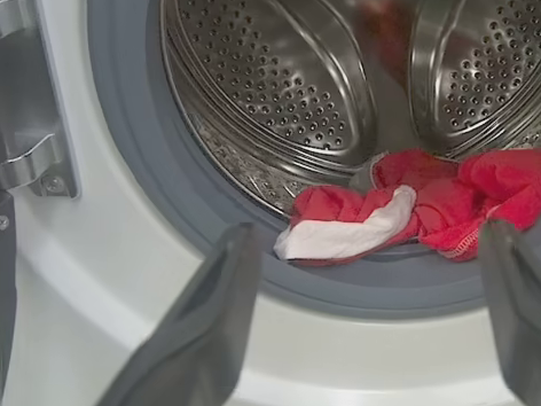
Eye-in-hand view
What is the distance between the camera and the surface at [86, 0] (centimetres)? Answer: About 29.3 cm.
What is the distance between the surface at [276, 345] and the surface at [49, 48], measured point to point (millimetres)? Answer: About 238 mm.
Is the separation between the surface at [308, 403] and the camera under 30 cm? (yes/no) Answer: No.
